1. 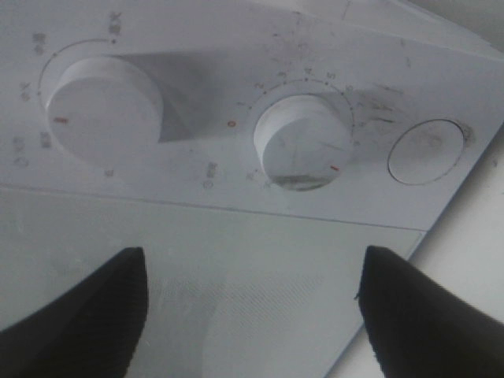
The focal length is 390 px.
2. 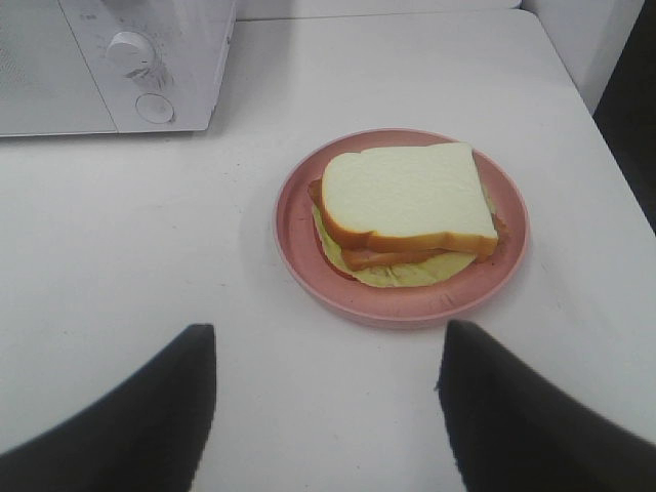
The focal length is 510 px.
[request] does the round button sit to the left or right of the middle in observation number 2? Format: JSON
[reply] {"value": "left"}
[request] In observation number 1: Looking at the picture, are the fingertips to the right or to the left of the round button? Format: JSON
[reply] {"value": "left"}
